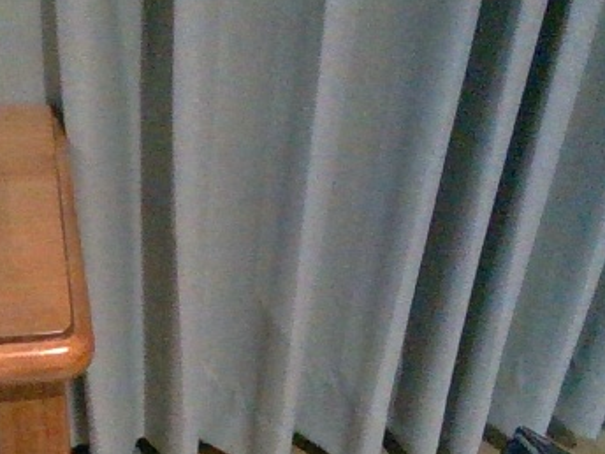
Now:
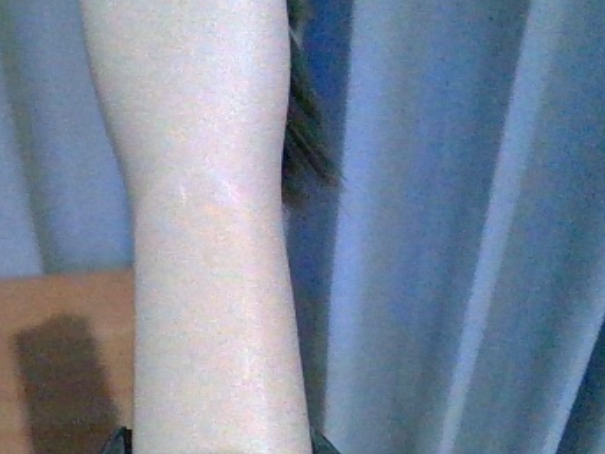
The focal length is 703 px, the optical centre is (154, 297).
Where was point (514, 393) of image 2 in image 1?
[377, 241]
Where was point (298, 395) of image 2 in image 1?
moved
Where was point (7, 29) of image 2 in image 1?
out of view
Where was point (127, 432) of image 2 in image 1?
on the gripper
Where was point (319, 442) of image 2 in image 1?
on the gripper
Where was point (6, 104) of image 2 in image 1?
out of view
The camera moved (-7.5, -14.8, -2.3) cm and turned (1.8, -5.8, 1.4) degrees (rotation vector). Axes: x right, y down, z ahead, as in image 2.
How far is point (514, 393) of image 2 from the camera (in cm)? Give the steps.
Same point in image 1: (377, 241)
Lens distortion: small
Without the rotation = (377, 241) rotated by (-1.8, 5.8, -1.4) degrees = (456, 255)
Parallax in y = 255 - 393 = -138 px
Pixels from centre = 255 - 297 = -42 px
Depth = (focal length × move down - pixels from centre × move ahead) / parallax = (703 × (-14.8) - (-42) × (-2.3)) / (-138) = (-10404.4 - 96.6) / (-138) = -10501 / (-138) = 76.1 cm
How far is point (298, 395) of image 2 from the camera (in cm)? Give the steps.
Same point in image 1: it moved, so can't triangulate
Depth ≈ 9.1 cm
